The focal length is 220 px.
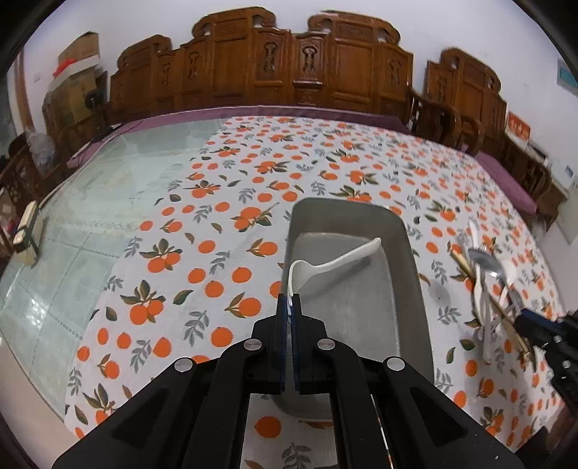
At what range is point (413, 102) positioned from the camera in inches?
34.05

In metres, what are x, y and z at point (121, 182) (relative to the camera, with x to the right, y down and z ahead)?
(-0.371, -0.141, 0.378)

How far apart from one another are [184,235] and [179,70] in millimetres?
1409

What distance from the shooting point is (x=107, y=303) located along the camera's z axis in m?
0.198

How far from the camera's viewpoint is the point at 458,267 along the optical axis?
0.244m

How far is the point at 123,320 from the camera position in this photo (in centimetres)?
18.8

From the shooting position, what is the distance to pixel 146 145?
501mm

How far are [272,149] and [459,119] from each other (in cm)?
71.0

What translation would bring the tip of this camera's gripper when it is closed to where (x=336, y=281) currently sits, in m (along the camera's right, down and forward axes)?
(0.052, 0.004, 0.099)

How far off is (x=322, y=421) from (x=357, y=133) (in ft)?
1.985

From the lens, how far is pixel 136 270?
231 mm

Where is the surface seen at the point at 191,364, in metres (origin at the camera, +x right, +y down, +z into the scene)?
(-0.034, 0.041, 0.064)

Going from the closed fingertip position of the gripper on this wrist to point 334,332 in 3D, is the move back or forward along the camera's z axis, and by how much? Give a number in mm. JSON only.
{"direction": "forward", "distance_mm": 63}

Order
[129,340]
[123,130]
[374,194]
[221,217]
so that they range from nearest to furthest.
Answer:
[129,340]
[221,217]
[374,194]
[123,130]

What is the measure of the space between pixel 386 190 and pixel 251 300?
285 millimetres

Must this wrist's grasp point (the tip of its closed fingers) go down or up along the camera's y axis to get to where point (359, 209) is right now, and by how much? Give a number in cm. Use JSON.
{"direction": "up", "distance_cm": 7.6}

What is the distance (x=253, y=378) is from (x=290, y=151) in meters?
0.432

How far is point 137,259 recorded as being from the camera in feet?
0.796

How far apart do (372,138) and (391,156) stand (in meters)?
0.100

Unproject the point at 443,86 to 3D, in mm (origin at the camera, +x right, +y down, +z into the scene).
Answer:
(928, -957, 823)

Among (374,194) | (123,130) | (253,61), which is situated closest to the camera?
(374,194)

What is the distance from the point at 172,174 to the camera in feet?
1.234

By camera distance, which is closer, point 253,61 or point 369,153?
point 369,153

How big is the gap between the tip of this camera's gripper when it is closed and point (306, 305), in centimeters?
8.7

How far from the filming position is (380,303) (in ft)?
0.702

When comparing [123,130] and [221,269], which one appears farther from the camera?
[123,130]
